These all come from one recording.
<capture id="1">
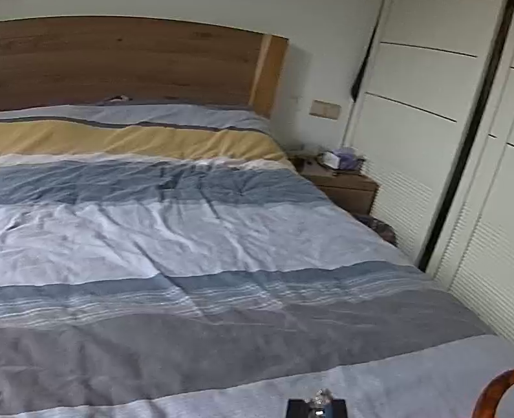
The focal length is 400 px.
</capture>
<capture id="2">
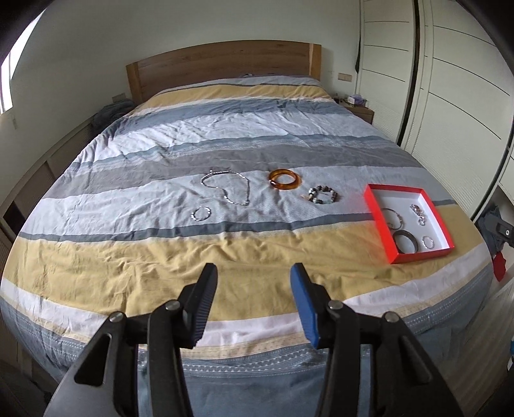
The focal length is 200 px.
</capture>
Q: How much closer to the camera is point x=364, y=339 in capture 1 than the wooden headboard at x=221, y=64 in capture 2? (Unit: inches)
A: 33.1
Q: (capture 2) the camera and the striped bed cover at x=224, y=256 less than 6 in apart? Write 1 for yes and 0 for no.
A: 0
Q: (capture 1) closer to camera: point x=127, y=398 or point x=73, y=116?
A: point x=127, y=398
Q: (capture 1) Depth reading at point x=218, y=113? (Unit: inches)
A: 62.8
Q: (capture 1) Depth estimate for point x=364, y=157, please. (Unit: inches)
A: 79.5
